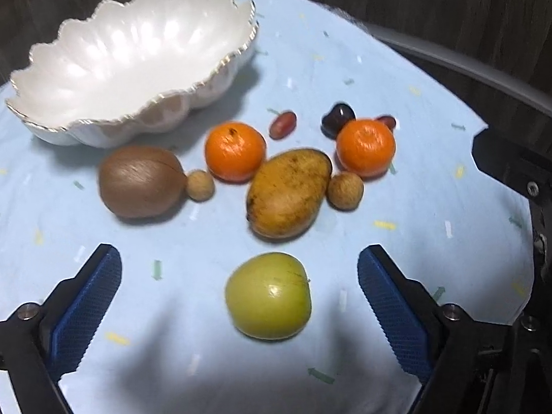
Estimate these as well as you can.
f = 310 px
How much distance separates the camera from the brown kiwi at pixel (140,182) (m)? 0.197 m
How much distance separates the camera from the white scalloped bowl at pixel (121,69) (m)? 0.370 m
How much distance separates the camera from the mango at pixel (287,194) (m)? 0.184 m
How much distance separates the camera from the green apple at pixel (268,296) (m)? 0.138 m
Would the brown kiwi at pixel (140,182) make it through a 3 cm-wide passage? Nope
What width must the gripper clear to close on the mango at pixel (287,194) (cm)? 4.6 cm
